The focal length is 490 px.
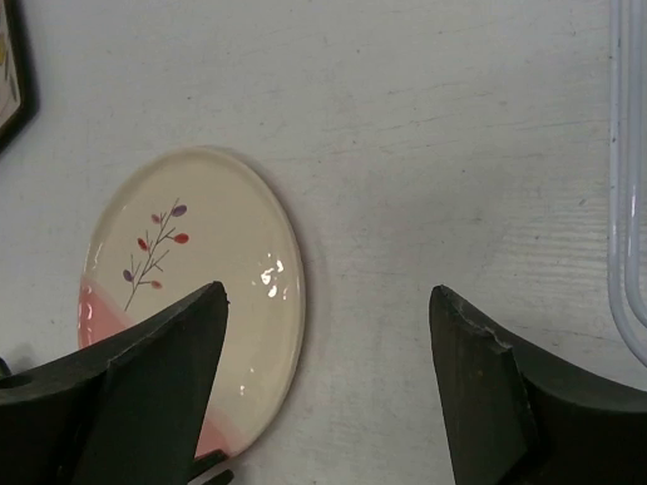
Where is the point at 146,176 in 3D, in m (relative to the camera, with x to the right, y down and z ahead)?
(-0.134, -0.050, 0.379)

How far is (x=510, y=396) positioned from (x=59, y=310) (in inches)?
16.99

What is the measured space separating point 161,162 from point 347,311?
0.194m

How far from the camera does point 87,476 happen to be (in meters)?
0.074

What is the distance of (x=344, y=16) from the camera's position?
0.965 feet

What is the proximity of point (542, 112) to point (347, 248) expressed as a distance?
0.121 m

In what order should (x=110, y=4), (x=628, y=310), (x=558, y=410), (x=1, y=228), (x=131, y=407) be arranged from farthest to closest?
(x=1, y=228) > (x=110, y=4) > (x=628, y=310) > (x=131, y=407) > (x=558, y=410)

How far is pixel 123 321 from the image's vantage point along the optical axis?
1.234ft

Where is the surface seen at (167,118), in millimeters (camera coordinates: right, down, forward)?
(-117, -93, 373)

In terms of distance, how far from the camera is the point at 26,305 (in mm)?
453

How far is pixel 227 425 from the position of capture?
30.7 cm

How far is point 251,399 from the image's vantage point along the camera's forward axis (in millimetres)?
300

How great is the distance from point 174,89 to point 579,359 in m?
0.323

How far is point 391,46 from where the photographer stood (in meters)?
0.274

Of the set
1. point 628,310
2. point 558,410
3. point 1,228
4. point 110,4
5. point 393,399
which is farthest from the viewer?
point 1,228

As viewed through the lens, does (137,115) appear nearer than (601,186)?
No

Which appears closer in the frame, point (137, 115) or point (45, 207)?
point (137, 115)

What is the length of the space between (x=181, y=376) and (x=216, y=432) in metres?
0.219

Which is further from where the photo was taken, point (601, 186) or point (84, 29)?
point (84, 29)

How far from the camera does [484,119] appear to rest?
0.240 m

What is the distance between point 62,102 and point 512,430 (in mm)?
495

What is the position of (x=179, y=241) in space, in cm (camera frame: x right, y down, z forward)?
(-10.1, -0.1, 35.1)

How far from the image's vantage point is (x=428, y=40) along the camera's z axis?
0.262 m
